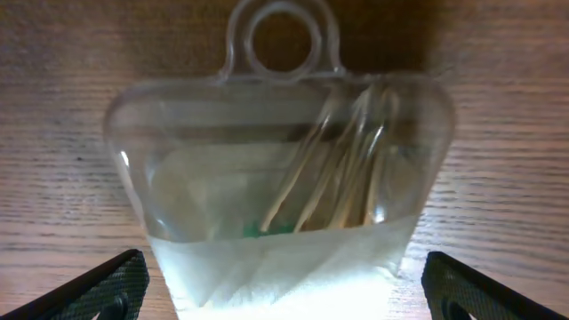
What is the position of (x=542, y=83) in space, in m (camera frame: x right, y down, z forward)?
(0.073, -0.021, 0.079)

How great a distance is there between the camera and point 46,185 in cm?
10.4

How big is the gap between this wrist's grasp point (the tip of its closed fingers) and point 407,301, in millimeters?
72

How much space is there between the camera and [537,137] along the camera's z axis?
0.287 ft

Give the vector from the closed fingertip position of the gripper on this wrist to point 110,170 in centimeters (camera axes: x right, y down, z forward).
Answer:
(-5.9, -3.1, 0.5)

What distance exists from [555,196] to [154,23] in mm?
138

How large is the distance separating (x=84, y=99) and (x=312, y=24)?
0.234 ft

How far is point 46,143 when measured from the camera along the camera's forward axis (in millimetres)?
95

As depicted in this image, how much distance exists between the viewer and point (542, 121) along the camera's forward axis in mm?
85

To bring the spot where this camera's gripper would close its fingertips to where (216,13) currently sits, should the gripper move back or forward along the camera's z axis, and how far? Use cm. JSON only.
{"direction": "back", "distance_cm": 2.1}

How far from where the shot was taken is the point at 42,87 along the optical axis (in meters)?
0.09

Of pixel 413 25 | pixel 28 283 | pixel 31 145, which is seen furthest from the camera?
pixel 28 283

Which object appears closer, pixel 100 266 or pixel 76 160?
pixel 100 266

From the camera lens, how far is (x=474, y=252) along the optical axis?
11.2 centimetres

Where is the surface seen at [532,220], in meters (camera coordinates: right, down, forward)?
(0.091, 0.022, 0.103)

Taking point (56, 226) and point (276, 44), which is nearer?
point (276, 44)

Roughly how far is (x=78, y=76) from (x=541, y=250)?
172mm

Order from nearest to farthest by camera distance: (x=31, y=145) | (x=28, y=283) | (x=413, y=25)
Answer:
1. (x=413, y=25)
2. (x=31, y=145)
3. (x=28, y=283)

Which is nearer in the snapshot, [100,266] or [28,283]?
[100,266]

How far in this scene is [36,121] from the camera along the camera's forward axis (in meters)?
0.09

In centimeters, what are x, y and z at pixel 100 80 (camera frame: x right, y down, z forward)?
(-5.3, -2.3, 8.4)

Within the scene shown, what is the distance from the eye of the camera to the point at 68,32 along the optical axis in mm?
78

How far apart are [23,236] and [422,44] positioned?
163 mm

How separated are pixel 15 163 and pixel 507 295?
0.15m

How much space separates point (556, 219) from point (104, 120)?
15.9cm

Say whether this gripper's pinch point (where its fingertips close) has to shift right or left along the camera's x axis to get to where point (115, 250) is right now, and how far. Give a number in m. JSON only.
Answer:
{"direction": "left", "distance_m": 0.070}

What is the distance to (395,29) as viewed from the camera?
7.4 centimetres
